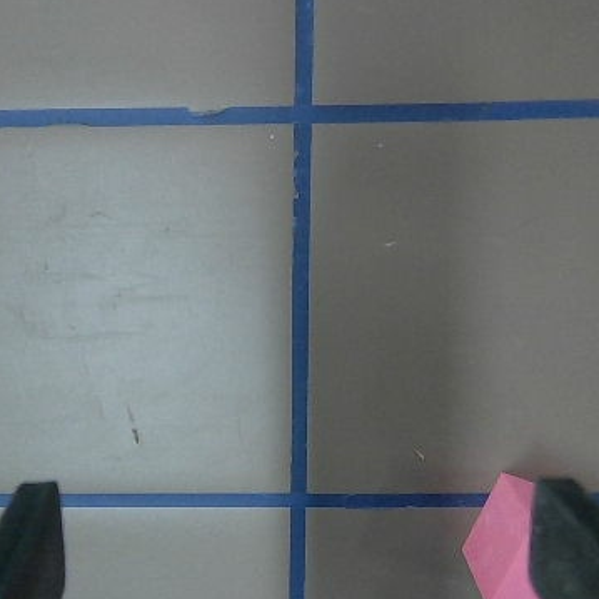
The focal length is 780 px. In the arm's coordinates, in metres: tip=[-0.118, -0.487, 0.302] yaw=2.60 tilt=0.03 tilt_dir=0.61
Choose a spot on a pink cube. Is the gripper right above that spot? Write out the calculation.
Pink cube: pixel (498, 543)
Spot straight below the gripper: (277, 252)
Error right in the picture ≈ 0.128 m
Error up in the picture ≈ -0.166 m
Picture right, in the arm's axes = (cos(yaw), sin(yaw)) = (cos(2.60), sin(2.60)) = (-0.857, 0.516)
Picture up, in the arm's axes = (-sin(yaw), cos(yaw)) = (-0.516, -0.857)
Move = error right × picture right + error up × picture up = 0.128 × (-0.857, 0.516) + (-0.166) × (-0.516, -0.857) = (-0.024, 0.208) m
Goal = tip + move = (-0.118, -0.487) + (-0.024, 0.208) = (-0.142, -0.279) m
Length of the move = √((-0.024)² + 0.208²) = 0.209 m
Lined up (within 0.02 m)? 0.209 ≥ 0.02, so no
